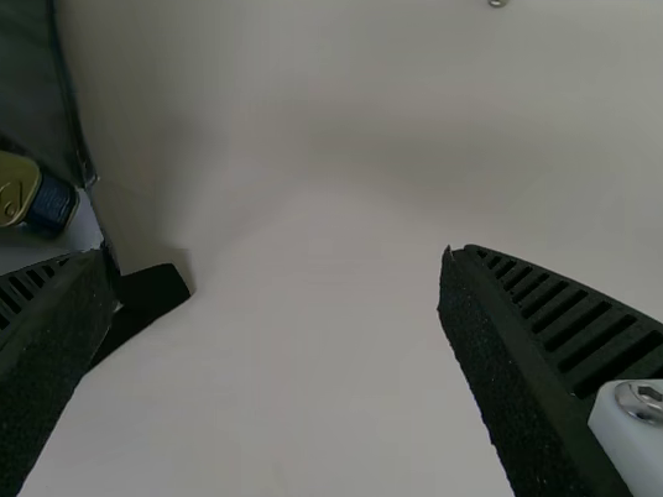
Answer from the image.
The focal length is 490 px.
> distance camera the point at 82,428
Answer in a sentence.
The camera sees the point at 82,428 at a depth of 33.2 cm.
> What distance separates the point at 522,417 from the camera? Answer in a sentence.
Along the camera's viewing axis, the point at 522,417 is 7.6 cm out.
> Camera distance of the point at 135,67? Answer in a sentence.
The depth of the point at 135,67 is 42.4 cm.
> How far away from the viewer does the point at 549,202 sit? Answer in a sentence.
In this image, the depth of the point at 549,202 is roughly 29.6 cm.
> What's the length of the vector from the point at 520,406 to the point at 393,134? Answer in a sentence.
The estimated distance from the point at 393,134 to the point at 520,406 is 28.0 cm.
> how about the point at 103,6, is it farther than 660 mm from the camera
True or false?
false
